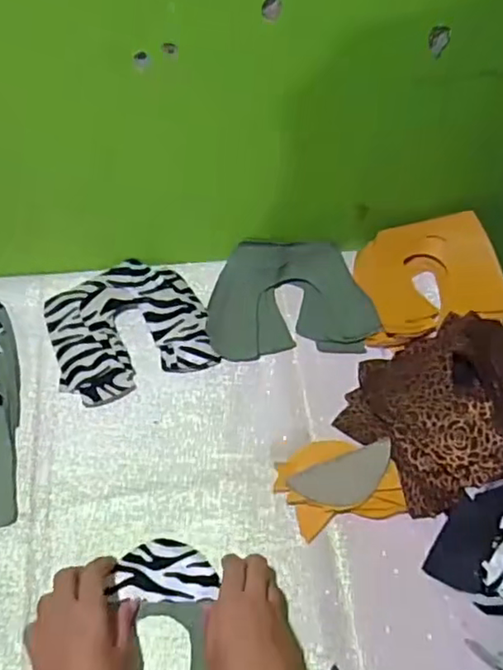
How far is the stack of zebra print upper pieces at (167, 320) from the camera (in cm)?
65.7
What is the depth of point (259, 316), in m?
0.67
